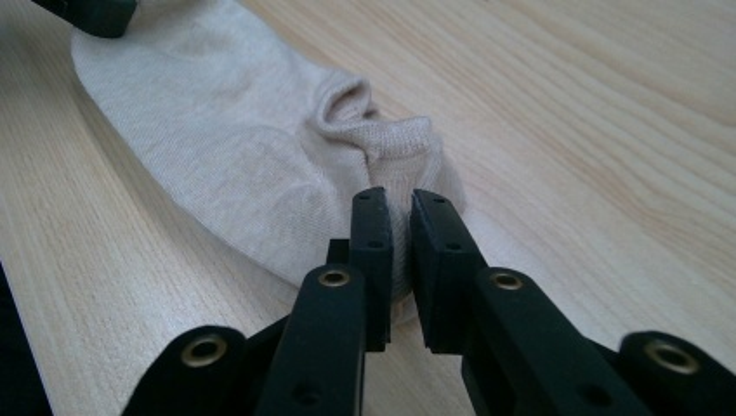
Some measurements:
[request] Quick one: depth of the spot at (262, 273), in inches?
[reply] 4.4 in
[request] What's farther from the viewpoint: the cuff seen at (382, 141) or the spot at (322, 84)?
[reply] the spot at (322, 84)
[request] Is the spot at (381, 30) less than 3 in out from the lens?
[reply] no
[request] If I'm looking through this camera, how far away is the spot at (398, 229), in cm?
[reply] 10.4 cm
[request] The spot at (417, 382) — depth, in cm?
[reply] 10.9 cm
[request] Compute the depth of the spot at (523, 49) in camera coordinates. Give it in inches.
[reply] 7.2 in
